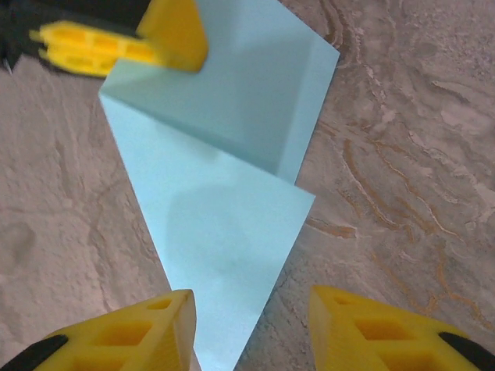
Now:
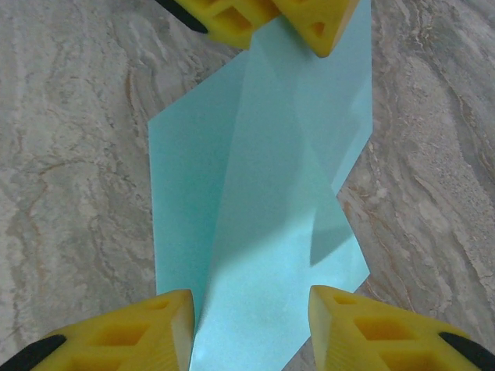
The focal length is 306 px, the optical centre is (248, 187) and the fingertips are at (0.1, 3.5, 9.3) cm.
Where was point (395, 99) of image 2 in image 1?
[399, 4]
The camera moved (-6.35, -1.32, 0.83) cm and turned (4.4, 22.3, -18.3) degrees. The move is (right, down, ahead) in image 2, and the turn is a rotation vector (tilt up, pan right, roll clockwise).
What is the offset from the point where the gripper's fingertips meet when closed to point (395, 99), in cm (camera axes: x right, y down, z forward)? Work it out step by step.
In image 1: (399, 4)
Lens distortion: small
Without the rotation = (399, 4) rotated by (-4.4, -22.3, 18.3) degrees = (305, 85)
Disparity in x = 305 - 395 = -90 px
Pixels from centre = 305 - 248 = 57 px
Depth = (focal length · move right - pixels from centre · move ahead) / disparity = (306 · (-6.35) - 57 · 0.83) / (-90) = (-1943.1 - 47.31) / (-90) = -1990.41 / (-90) = 22.1 cm
Right of the camera = (x - centre x) · depth / focal length = (395 - 248) · 22.1 / 306 = 10.6 cm
Down from the camera = (y - centre y) · depth / focal length = (99 - 187) · 22.1 / 306 = -6.4 cm
Offset = (right, down, depth) - fingertips = (10.6, -6.4, 22.1) - (0.1, 3.5, 9.3) = (10.5, -9.9, 12.8) cm
Between the fingers? no
